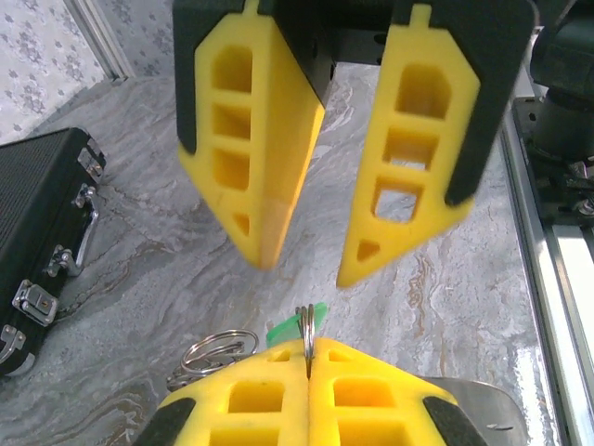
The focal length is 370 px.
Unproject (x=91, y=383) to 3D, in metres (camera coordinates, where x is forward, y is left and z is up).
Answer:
(0.291, 0.170, -0.129)

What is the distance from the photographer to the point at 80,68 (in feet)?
2.36

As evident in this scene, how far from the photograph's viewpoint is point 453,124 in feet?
0.24

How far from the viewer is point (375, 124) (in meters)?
0.08

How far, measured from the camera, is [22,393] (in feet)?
0.97

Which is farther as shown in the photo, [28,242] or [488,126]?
[28,242]

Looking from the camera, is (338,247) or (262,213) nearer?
(262,213)

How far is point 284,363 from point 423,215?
0.145ft

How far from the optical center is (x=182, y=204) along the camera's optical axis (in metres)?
0.42

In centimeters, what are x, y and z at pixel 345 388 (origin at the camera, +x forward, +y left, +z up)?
(7.1, -0.9, -3.3)

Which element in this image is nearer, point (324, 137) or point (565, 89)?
point (565, 89)

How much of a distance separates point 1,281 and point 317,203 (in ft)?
0.94

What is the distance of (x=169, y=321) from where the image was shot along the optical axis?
1.047ft

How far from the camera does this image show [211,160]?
92mm

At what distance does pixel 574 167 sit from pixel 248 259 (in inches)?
14.60

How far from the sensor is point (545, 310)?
271mm

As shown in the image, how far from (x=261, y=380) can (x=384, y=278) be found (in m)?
0.25

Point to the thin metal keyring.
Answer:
[305, 323]
